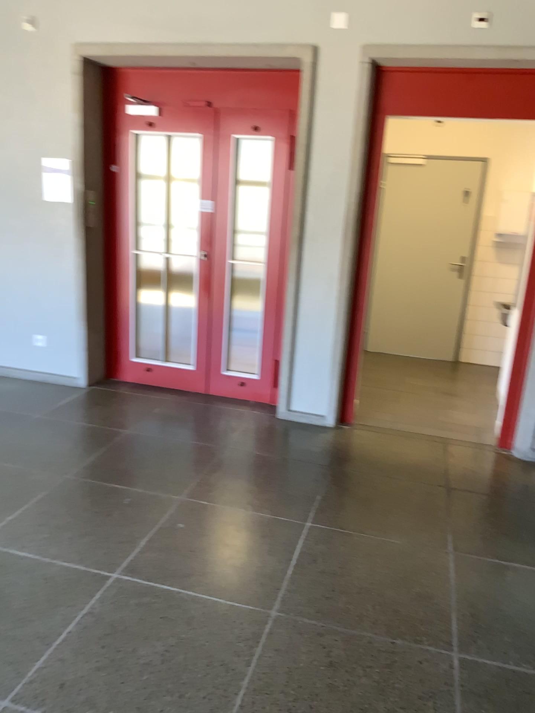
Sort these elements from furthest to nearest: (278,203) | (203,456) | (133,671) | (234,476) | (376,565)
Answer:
(278,203) → (203,456) → (234,476) → (376,565) → (133,671)

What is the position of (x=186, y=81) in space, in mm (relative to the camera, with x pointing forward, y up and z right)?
(4238, 1903, -566)

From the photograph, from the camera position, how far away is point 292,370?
4.25 metres

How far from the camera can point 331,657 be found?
6.83ft

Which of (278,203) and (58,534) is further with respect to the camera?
(278,203)

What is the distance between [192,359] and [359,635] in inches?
114

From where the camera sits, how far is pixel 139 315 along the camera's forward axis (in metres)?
4.79

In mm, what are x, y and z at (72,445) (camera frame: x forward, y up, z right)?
(3629, -590, -1179)

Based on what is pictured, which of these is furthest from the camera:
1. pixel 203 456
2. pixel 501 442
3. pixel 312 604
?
pixel 501 442

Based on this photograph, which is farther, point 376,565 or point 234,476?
point 234,476

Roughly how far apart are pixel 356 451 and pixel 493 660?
70.5 inches

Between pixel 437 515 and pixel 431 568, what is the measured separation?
0.49m

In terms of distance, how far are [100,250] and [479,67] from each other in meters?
2.90

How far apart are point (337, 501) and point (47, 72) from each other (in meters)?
3.56

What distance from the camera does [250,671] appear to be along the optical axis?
78.7 inches

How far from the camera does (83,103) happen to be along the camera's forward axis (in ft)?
13.9

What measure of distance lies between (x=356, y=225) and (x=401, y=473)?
160 cm

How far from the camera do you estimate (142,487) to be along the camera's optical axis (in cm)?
318

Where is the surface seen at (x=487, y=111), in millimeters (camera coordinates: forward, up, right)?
(3637, 1446, 1348)

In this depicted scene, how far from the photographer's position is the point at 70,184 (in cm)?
440

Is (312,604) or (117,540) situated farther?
(117,540)

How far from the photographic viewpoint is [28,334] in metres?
4.76

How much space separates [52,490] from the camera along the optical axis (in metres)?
3.09
